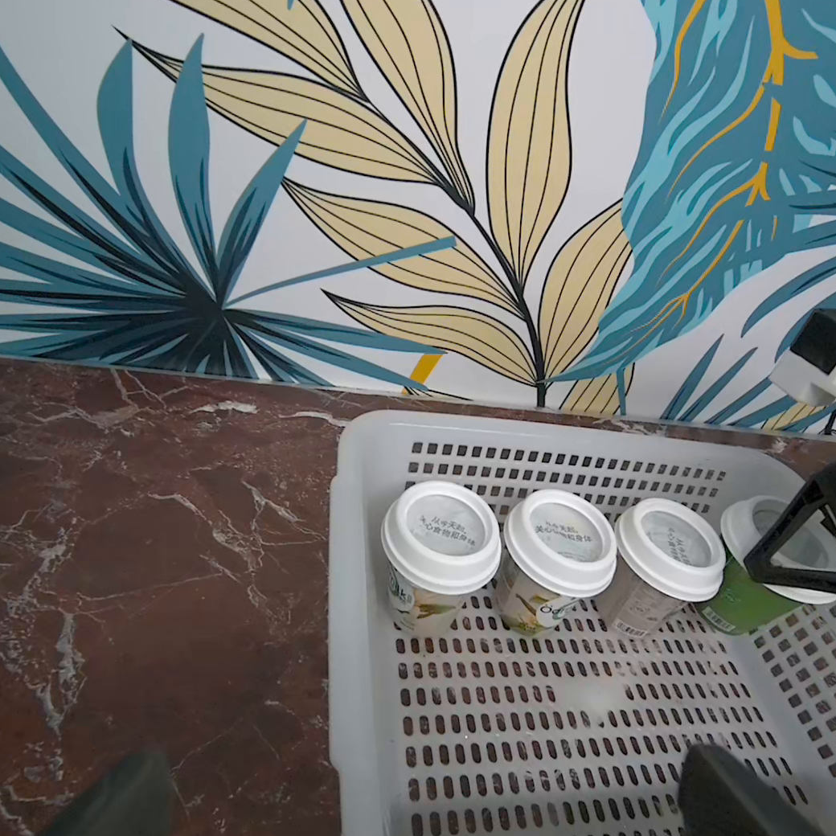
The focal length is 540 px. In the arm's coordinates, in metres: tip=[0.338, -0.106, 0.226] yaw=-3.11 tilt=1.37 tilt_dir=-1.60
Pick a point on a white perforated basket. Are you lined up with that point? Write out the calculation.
White perforated basket: at (345, 651)
Where the gripper would land if it went straight down: below the image
Error right in the image ≈ -0.005 m
Error up in the image ≈ 0.087 m
Image right, in the arm's axes = (cos(yaw), sin(yaw)) = (cos(-3.11), sin(-3.11)) = (-1.000, -0.032)
Image up, in the arm's axes = (-sin(yaw), cos(yaw)) = (0.032, -1.000)
Move = error right × image right + error up × image up = -0.005 × (-1.000, -0.032) + 0.087 × (0.032, -1.000) = (0.008, -0.087) m
Target = tip + move = (0.338, -0.106) + (0.008, -0.087) = (0.346, -0.193) m
Distance to move = √(0.008² + (-0.087)²) = 0.087 m
Lined up (within 0.02 m)? 0.087 ≥ 0.02, so no
